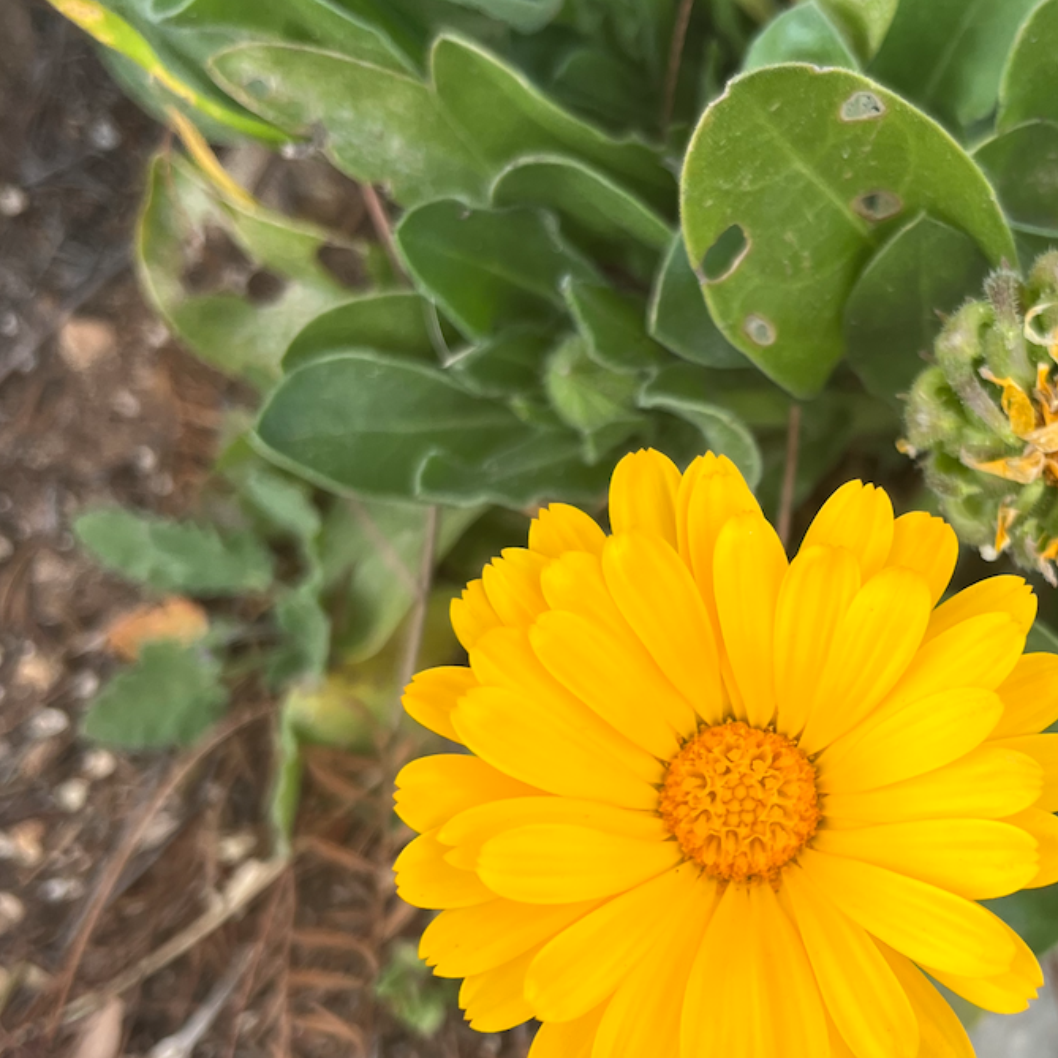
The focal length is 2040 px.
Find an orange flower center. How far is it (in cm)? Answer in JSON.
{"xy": [739, 801], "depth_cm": 19.2}
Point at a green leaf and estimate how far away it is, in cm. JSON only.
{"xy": [815, 206], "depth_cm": 19.3}
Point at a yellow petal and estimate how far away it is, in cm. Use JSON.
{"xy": [751, 1009], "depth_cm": 18.7}
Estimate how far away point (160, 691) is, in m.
0.260
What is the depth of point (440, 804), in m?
0.181
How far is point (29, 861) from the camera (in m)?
0.263
